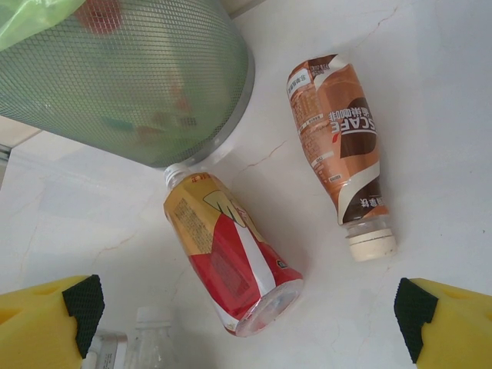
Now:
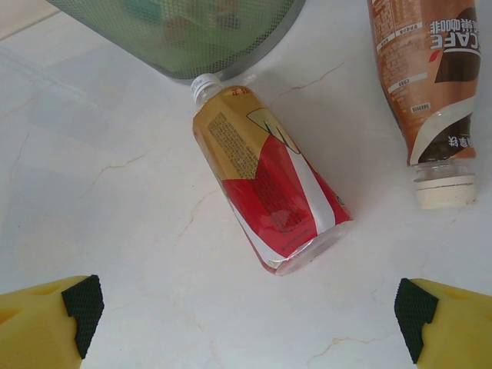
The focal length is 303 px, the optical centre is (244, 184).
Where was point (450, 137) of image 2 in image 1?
[362, 200]
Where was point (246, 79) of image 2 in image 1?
[212, 161]
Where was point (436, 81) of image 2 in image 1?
[341, 157]
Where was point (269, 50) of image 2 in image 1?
[228, 135]
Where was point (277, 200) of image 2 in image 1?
[229, 269]
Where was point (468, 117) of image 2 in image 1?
[375, 181]
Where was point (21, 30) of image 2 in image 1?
[33, 135]
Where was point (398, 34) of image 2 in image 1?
[308, 123]
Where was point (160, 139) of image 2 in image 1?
[146, 220]
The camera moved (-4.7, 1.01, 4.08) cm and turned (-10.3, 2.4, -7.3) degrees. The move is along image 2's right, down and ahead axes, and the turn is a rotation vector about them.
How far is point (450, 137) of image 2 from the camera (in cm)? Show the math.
Match in image 1: (362, 200)
Lens distortion: small
Corrected for the turn = (362, 200) rotated by (10.3, -2.4, 7.3) degrees = (348, 160)
Shift in x = 348 − 450 = -102 px
Pixels from centre = 348 − 244 = 104 px
Depth = (focal length × move right − pixels from centre × move ahead) ÷ shift = (303 × (-4.7) − 104 × 4.08) ÷ (-102) = (-1424.1 − 424.32) ÷ (-102) = -1848.42 ÷ (-102) = 18.1 cm
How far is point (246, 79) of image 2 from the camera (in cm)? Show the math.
Match in image 1: (212, 161)
Lens distortion: small
Corrected for the turn = (212, 161) rotated by (10.3, -2.4, 7.3) degrees = (205, 100)
Shift in x = 205 − 246 = -41 px
Pixels from centre = 205 − 244 = -39 px
Depth = (focal length × move right − pixels from centre × move ahead) ÷ shift = (303 × (-4.7) − (-39) × 4.08) ÷ (-41) = (-1424.1 − (-159.12)) ÷ (-41) = -1264.98 ÷ (-41) = 30.9 cm
